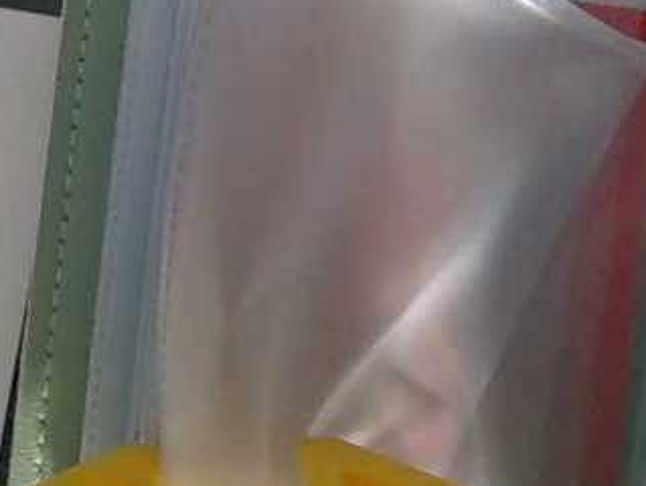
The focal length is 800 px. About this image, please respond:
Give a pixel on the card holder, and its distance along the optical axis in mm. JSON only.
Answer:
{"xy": [67, 207], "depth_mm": 104}

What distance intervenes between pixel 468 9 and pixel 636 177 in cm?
3.1

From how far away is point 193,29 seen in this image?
10.3 centimetres

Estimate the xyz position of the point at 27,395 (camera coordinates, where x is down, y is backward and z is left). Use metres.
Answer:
(0.021, -0.104, 0.040)

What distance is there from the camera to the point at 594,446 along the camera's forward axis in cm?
11.2

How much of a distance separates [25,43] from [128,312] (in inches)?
1.58

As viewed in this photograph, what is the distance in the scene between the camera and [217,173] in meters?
0.10

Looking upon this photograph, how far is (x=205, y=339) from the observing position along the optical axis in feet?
0.34

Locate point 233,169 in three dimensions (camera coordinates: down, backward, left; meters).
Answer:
(-0.010, -0.104, 0.012)

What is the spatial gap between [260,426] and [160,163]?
0.119ft

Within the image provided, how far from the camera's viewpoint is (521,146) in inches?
4.23

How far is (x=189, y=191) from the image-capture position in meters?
0.10

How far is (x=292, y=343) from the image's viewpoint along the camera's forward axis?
4.14 inches

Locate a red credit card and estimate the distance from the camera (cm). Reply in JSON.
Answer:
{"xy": [616, 288], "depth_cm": 11.1}

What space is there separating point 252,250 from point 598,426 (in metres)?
0.05

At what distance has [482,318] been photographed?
0.11 meters
